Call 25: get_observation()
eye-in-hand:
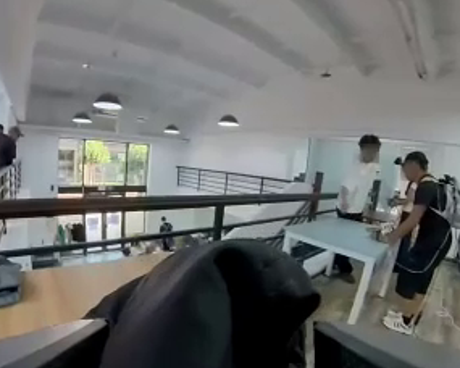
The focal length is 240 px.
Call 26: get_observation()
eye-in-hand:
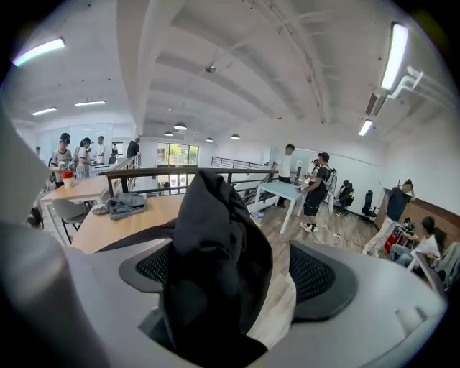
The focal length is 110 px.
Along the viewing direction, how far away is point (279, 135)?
Depth: 5.40 metres.
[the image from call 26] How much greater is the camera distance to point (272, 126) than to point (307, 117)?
1.57 metres farther.
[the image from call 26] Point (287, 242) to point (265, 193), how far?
The distance is about 1.57 metres.
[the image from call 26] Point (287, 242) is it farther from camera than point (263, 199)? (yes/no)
No.
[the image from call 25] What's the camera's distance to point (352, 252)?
Estimated at 1.68 metres.
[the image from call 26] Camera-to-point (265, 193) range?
It's about 3.06 metres away.
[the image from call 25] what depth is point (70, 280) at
About 0.79 metres.
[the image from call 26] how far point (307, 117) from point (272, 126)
Around 1.98 metres.
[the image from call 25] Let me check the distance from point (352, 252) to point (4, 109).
~6.46 metres
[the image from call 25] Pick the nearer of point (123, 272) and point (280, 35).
Point (123, 272).
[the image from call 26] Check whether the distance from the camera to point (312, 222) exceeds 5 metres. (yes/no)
No.
